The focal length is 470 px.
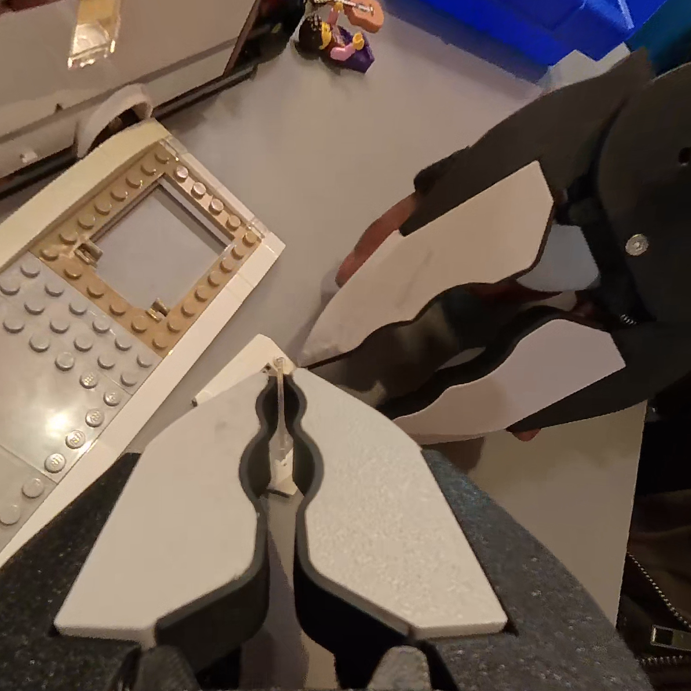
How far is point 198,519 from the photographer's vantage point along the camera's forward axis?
7.4cm

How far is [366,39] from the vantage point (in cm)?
26.9

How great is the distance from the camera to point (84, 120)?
0.143m

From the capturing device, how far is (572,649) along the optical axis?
60mm

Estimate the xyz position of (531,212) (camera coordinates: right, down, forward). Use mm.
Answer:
(52, -36, 150)

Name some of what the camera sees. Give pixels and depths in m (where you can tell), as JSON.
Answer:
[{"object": "thin clear pane", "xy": [281, 428]}, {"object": "white camper", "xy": [18, 12], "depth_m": 0.098}]

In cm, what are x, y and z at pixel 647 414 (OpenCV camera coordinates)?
(21.2, 5.3, 36.1)

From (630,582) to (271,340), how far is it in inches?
9.69

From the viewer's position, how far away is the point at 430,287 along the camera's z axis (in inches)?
6.08

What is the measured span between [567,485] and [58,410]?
0.249 metres

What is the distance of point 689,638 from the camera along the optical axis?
0.223 m

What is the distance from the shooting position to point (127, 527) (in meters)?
0.070

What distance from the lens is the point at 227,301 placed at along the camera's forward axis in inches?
6.22

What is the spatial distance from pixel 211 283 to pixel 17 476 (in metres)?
0.086

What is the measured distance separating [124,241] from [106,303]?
0.028 m
